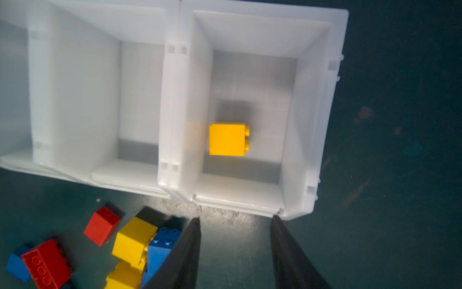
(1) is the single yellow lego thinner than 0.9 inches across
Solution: no
